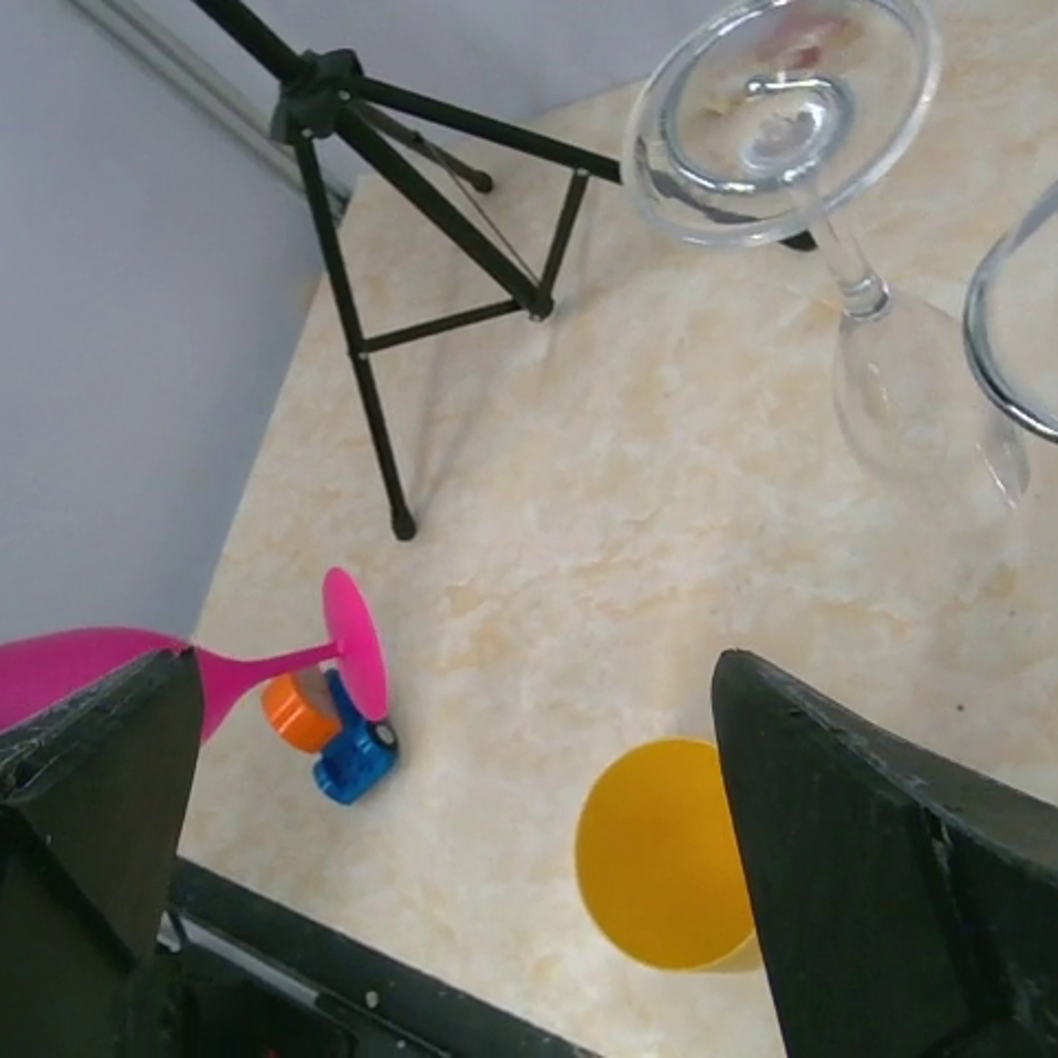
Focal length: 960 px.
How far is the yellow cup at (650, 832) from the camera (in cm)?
33.7
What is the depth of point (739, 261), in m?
0.649
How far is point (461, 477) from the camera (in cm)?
74.2
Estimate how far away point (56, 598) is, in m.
0.856
